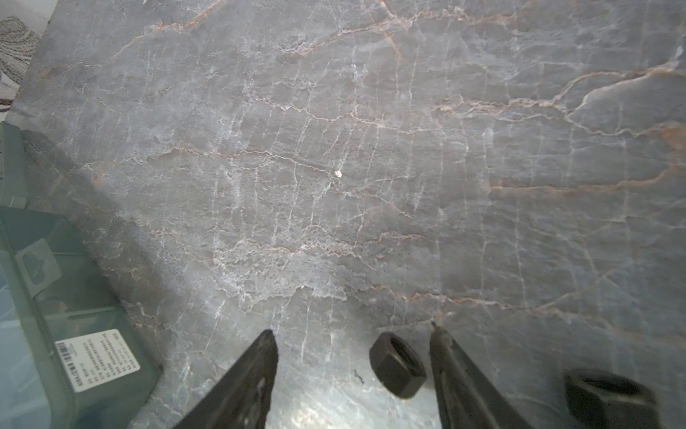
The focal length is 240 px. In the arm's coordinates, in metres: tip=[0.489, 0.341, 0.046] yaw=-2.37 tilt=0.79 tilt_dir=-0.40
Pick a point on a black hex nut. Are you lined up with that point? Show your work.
Black hex nut: pixel (397, 365)
Where the gripper would land if lowered vertically: (369, 329)
Offset right in the picture ~ 0.017 m
Offset up in the picture ~ -0.008 m
Picture right, in the arm's axes = (cos(yaw), sin(yaw)) = (cos(-2.37), sin(-2.37)) = (-0.717, -0.697)
Picture up, in the arm's axes = (-sin(yaw), cos(yaw)) = (0.697, -0.717)
Move = offset right * picture right + offset up * picture up = 0.017 * (-0.717, -0.697) + (-0.008) * (0.697, -0.717) = (-0.018, -0.006) m
Goal = tip + move = (0.489, 0.341) + (-0.018, -0.006) = (0.471, 0.335) m
Distance to move = sqrt((-0.018)**2 + (-0.006)**2) = 0.019 m
Lined up (within 0.02 m)? 0.019 < 0.02, so yes
